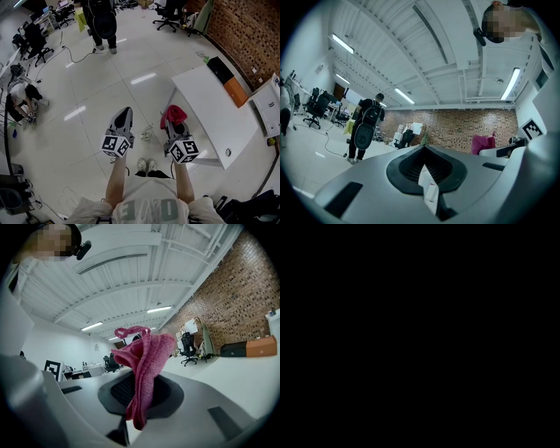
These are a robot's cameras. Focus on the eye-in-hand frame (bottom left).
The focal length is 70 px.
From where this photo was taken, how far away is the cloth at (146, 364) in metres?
0.08 m.
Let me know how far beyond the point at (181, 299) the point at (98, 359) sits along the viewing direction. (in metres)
1.37 m.
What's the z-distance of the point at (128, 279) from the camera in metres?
1.52 m.
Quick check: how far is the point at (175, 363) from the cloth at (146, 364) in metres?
3.26 m.
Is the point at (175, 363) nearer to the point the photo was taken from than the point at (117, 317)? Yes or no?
Yes.
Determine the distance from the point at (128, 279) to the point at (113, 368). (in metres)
3.53 m.
